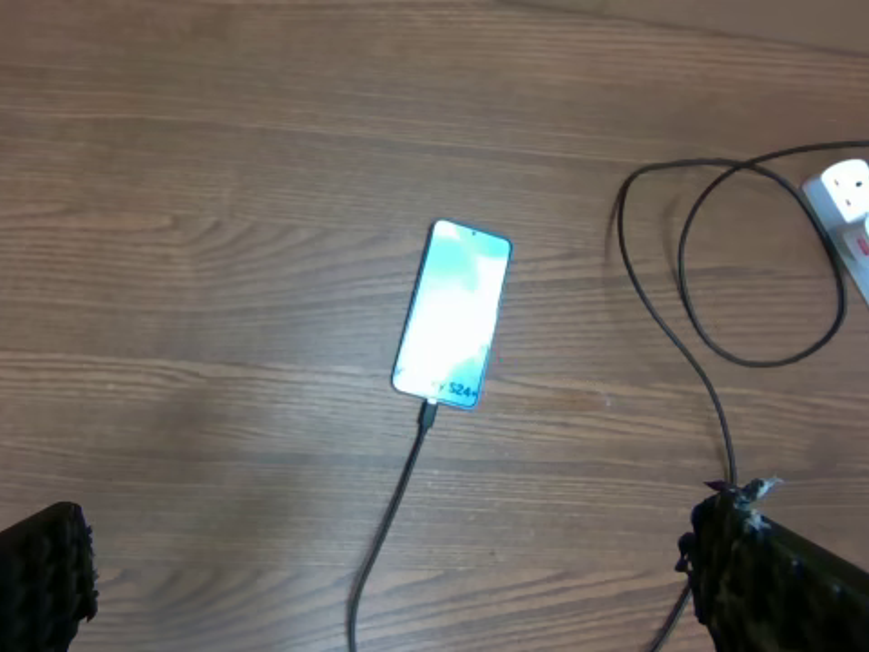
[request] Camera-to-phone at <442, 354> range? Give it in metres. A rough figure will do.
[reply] Approx. 0.51m.
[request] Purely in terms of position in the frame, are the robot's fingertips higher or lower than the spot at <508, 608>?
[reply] Higher.
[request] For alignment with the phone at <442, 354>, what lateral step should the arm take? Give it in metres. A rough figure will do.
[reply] Right: 0.06m.
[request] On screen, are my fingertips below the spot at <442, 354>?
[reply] Yes.
